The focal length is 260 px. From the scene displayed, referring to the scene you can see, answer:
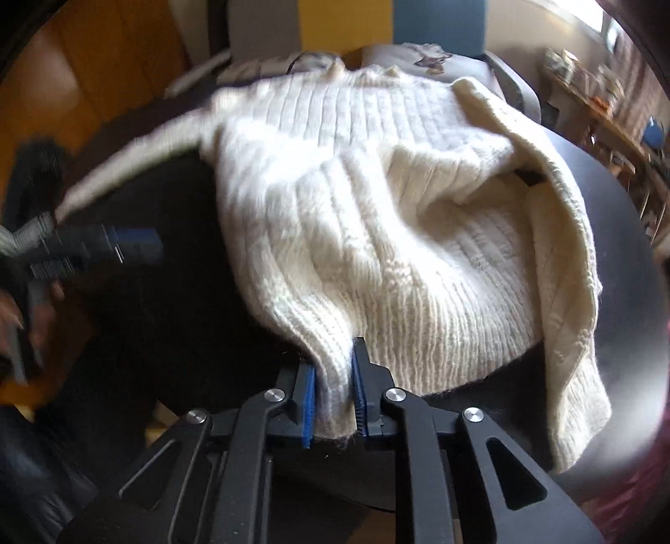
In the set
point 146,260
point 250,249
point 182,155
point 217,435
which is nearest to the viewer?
point 217,435

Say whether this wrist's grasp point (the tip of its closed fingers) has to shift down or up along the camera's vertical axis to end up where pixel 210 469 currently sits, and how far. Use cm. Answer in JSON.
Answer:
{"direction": "down", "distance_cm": 2.0}

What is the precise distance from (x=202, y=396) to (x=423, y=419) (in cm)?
16.6

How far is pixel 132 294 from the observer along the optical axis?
0.197 meters

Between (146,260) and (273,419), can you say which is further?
(146,260)

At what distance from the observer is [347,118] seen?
266 mm

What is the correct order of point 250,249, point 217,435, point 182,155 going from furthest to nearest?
point 182,155, point 250,249, point 217,435

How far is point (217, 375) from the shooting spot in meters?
0.171

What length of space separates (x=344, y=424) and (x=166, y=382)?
160mm

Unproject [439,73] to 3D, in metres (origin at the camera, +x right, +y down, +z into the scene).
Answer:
(0.360, -0.682, 0.582)

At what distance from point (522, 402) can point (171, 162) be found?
45.9 centimetres

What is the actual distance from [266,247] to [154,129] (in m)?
0.533

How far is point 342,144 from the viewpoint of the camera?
0.241 m

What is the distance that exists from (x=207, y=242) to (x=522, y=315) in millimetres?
263

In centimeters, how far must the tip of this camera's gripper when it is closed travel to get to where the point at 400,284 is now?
5.0

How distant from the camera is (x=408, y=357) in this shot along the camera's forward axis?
0.138m

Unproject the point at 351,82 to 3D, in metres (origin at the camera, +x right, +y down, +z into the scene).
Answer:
(0.035, -0.321, 0.325)

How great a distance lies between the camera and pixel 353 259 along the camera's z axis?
0.127m

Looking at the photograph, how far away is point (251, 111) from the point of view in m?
0.297

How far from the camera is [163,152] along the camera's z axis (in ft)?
0.928

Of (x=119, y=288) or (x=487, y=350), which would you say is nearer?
(x=487, y=350)

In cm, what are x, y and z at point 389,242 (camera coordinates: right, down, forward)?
(3.1, -2.1, 13.2)

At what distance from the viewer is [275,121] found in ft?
0.897

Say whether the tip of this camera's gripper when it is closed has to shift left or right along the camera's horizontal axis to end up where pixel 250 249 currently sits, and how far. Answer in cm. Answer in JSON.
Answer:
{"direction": "left", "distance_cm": 4.4}

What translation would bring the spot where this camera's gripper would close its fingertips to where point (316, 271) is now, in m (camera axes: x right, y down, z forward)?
(-0.008, -0.042, 0.002)

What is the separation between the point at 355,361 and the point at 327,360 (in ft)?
0.037

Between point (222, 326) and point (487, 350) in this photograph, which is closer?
point (487, 350)
